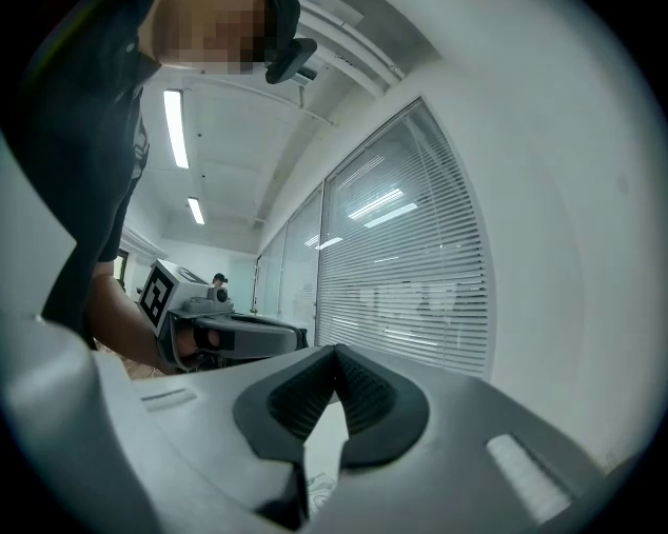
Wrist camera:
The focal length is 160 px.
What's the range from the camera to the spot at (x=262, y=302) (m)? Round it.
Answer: 3.2
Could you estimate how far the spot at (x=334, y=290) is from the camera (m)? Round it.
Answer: 1.1
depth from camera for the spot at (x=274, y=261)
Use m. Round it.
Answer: 2.7
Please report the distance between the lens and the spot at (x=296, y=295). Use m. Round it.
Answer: 1.7
